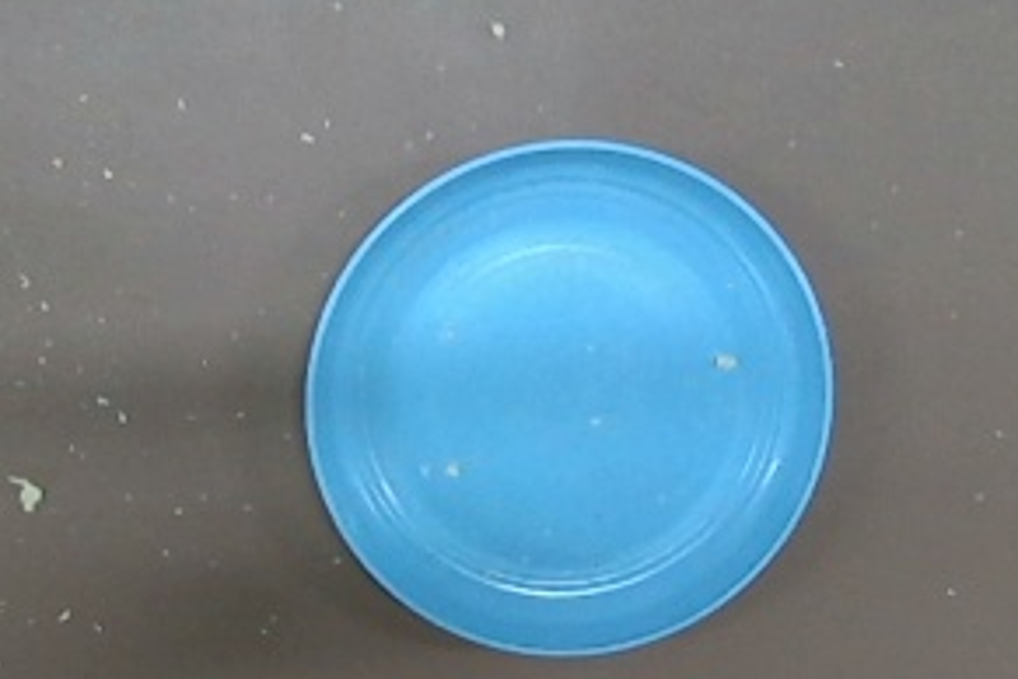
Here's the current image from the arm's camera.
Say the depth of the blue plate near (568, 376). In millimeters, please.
525 mm
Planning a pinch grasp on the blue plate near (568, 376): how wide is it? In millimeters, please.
198 mm
